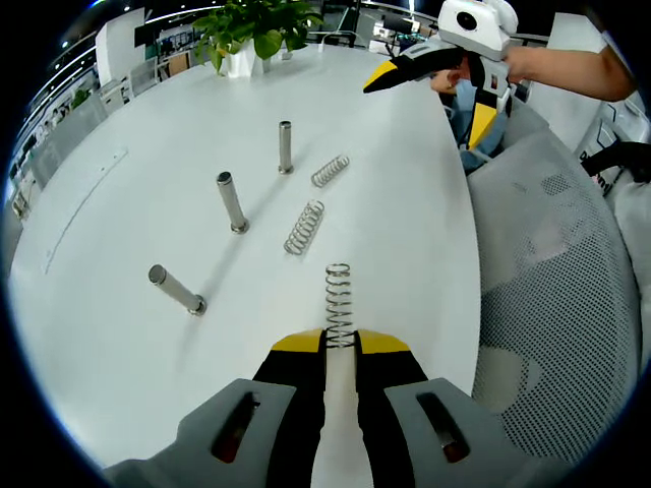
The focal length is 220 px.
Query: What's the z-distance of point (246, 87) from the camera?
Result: Roughly 384 mm
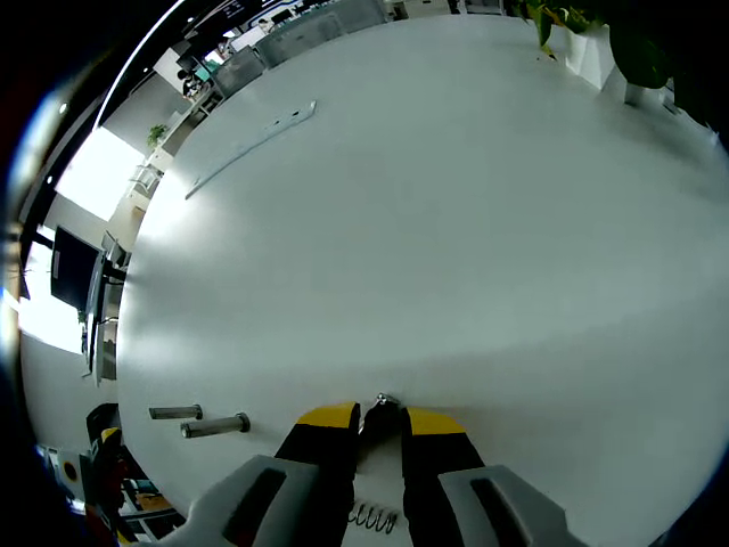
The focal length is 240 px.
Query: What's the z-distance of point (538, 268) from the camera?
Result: Roughly 116 mm
